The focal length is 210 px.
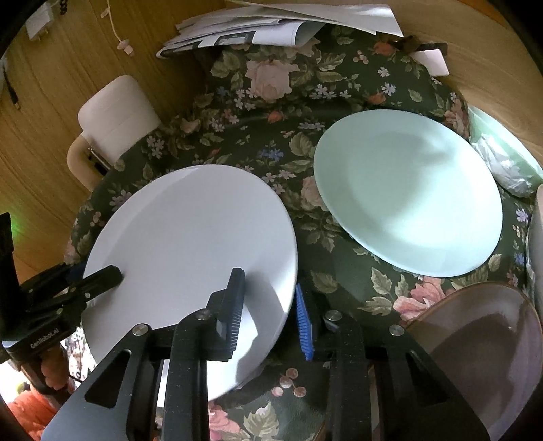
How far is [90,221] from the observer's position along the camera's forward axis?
16.8 cm

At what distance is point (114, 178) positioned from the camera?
0.576 ft

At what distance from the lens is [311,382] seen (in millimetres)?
87

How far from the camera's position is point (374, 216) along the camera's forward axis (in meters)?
0.139

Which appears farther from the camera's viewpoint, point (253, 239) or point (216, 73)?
point (216, 73)

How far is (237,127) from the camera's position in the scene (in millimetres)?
245

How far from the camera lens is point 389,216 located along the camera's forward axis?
136 mm

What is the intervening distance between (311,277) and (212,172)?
117 mm

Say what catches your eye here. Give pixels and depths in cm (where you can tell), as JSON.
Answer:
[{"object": "mint bowl", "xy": [505, 148]}, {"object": "pale bowl", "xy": [536, 231]}, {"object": "brown plate", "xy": [481, 343]}, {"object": "mint green plate", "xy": [407, 189], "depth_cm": 14.3}]

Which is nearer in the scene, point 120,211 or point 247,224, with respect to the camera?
point 247,224

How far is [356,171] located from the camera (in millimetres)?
165

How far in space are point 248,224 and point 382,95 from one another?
190 mm

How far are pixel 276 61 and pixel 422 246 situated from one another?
0.709 ft

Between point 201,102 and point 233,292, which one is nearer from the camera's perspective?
point 233,292

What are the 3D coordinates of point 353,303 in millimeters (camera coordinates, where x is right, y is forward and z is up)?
(51, 109, -45)

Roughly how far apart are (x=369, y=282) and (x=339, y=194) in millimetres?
69

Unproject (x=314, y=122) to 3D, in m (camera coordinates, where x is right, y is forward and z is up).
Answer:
(0.056, 0.214, 0.117)

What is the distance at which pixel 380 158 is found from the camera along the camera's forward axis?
0.548ft
